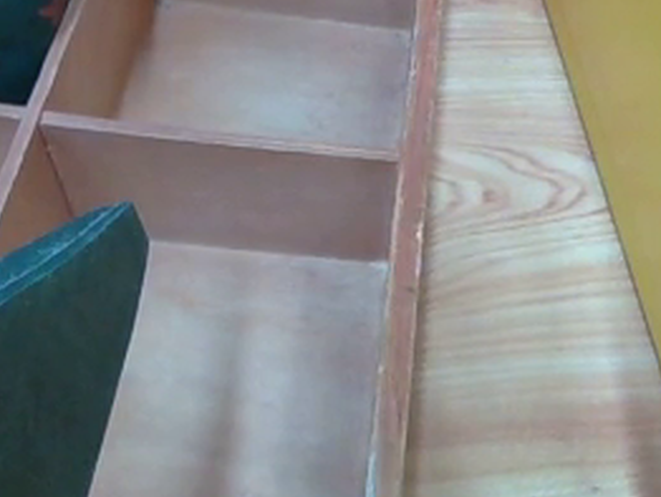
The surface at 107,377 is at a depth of 14.3 cm.
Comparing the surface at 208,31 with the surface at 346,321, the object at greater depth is the surface at 208,31.
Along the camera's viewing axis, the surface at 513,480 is 23.1 cm out.
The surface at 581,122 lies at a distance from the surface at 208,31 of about 11.5 cm.
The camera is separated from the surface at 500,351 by 24.8 cm.
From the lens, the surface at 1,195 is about 21.2 cm away.
